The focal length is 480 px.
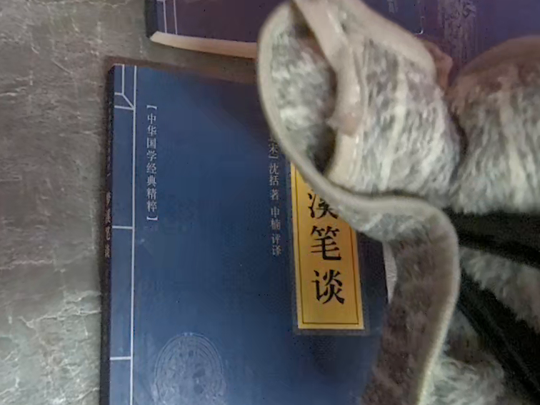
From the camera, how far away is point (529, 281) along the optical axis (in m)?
0.173

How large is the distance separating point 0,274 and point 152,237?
0.214 ft

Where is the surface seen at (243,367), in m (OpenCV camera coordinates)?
(-0.013, 0.067, 0.217)

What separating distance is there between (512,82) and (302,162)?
61mm

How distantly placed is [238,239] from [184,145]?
0.047 m

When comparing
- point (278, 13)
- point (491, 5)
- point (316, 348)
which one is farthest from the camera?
point (491, 5)

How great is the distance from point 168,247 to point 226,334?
4.4 cm

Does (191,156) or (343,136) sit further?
(191,156)

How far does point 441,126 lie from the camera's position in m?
0.169

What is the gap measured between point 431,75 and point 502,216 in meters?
0.045

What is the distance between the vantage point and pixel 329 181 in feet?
0.551

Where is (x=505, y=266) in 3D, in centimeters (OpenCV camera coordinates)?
(6.7, 1.8, 17.5)

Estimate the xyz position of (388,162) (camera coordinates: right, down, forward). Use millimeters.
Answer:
(34, -12, 167)

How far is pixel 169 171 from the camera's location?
0.211 meters

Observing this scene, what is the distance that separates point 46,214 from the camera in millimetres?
183

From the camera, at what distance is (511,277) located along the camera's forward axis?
0.175 meters

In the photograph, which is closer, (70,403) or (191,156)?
(70,403)

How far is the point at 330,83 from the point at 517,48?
0.053m

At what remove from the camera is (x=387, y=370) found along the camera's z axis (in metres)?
0.183

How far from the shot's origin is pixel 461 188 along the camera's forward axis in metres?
0.170

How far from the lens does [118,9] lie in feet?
0.700

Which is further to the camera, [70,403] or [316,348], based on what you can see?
[316,348]

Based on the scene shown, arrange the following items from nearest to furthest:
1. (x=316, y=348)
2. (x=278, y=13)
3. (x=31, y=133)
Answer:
(x=278, y=13) < (x=31, y=133) < (x=316, y=348)
